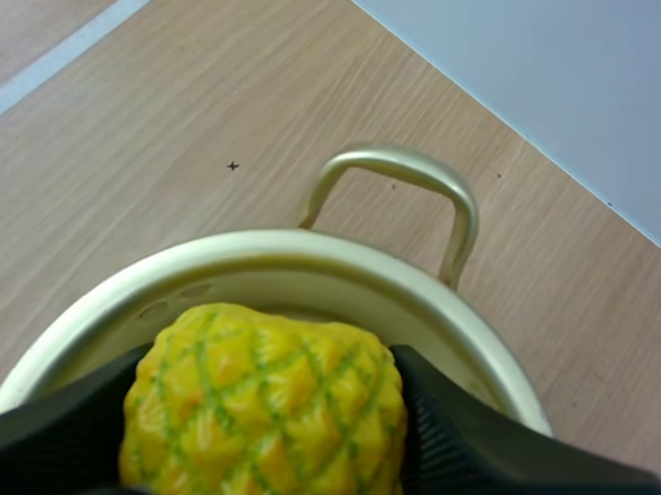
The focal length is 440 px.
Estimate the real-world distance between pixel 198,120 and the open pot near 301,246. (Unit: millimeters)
About 122 mm.
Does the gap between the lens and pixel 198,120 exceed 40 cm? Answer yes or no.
No.
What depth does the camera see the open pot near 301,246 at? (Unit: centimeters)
About 13.3 cm.
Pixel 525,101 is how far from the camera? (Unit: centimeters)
About 23.9 cm.
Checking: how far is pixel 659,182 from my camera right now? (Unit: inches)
About 9.2 in.
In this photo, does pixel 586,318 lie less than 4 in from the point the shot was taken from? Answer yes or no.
No.
